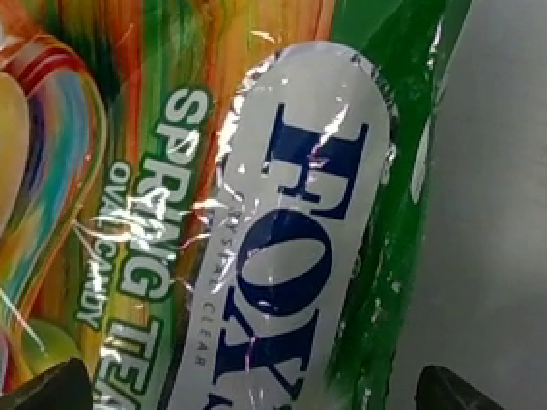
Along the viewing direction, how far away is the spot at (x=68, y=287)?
15.6 cm
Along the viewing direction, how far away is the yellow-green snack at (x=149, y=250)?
15.3 cm
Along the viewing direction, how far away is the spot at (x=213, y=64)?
14.8 cm
